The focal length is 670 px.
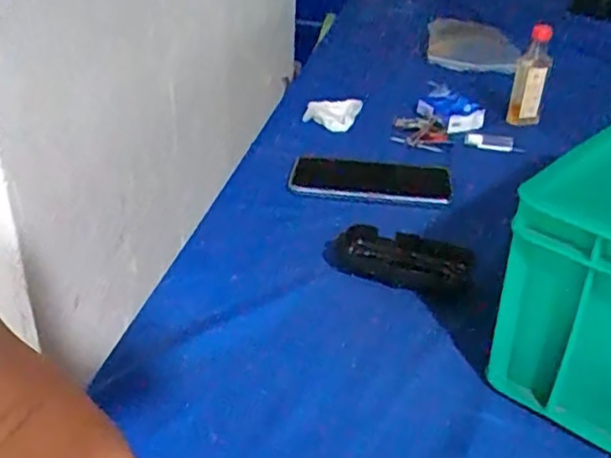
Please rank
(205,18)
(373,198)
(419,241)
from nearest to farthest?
(419,241), (373,198), (205,18)

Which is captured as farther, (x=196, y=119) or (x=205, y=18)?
(x=196, y=119)

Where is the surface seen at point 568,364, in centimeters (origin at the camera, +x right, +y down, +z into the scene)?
(16.2, 8.4, 40.8)

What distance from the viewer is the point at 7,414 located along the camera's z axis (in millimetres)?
293

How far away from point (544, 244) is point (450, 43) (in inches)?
27.63

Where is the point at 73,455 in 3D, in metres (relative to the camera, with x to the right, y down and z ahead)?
(-0.104, 0.102, 0.300)

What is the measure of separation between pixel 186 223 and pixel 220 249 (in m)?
0.74

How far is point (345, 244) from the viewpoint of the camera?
575 millimetres

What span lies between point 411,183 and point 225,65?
0.69 metres

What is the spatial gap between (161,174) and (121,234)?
154 millimetres

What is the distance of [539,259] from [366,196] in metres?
0.28

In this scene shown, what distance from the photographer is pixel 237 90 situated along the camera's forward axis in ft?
4.22

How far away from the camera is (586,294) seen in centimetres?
37.3

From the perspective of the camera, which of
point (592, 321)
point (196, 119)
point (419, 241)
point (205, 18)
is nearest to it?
point (592, 321)

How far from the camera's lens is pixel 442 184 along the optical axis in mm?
670

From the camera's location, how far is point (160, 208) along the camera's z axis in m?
1.21

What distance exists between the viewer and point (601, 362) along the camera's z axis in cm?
39.7

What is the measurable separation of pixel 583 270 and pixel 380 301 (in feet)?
0.62

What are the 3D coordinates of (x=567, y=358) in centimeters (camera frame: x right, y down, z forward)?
(16.1, 8.0, 40.7)

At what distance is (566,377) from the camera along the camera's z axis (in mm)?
414

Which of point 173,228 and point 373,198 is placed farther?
point 173,228

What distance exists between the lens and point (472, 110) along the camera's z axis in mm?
808

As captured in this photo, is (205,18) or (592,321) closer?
(592,321)
